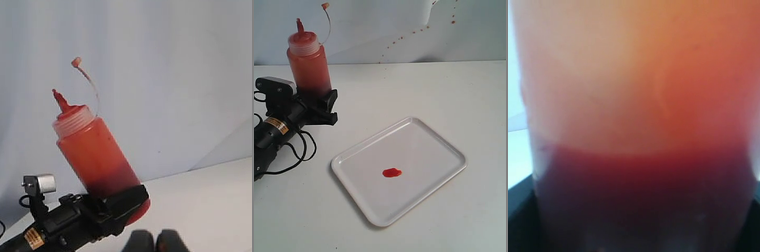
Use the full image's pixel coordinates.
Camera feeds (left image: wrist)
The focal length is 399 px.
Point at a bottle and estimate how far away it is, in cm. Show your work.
Pixel: (96, 156)
Edges: (64, 155), (108, 130)
Size in pixels = sqrt((108 - 64)**2 + (155 - 130)**2) = 51 px
Actual size ~ 5.8 cm
Distance from the camera = focal length * actual size / size in pixels = 399 * 5.8 / 51 = 45.4 cm
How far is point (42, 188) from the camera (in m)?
0.52
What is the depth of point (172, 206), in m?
0.79
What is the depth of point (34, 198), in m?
0.52
